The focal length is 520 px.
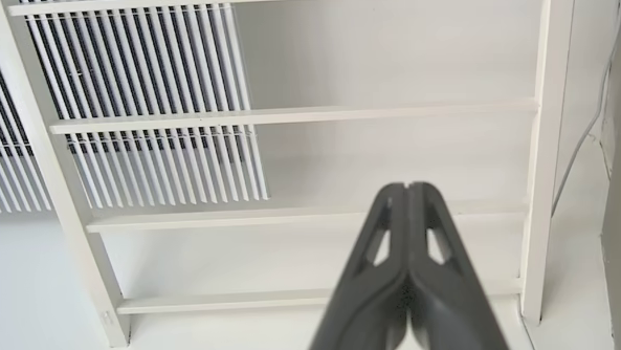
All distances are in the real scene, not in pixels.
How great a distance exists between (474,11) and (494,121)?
0.765ft

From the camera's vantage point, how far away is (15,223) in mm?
1259

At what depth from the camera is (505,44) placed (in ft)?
3.197

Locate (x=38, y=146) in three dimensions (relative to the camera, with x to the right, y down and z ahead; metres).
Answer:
(-0.449, -0.049, 0.929)

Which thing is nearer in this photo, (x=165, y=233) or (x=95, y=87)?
(x=95, y=87)

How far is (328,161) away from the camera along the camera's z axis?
45.13 inches

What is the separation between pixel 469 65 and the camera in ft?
3.306

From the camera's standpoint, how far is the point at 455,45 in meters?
0.993

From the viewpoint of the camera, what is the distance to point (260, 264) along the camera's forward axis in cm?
111.5

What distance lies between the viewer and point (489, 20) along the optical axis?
956mm

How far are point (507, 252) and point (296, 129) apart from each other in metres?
0.516

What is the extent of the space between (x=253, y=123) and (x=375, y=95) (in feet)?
1.019

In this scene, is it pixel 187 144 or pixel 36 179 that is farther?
pixel 36 179

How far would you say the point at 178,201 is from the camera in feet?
3.352

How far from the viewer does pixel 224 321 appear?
3.640ft

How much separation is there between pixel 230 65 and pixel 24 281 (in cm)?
72.6

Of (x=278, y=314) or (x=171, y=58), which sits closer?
(x=171, y=58)

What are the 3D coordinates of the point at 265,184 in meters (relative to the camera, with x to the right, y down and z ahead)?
(-0.079, 0.018, 0.986)

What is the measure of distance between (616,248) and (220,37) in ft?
2.713

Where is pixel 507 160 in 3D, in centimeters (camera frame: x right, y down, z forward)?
(43.4, -3.0, 108.0)

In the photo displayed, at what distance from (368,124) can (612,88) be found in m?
0.496
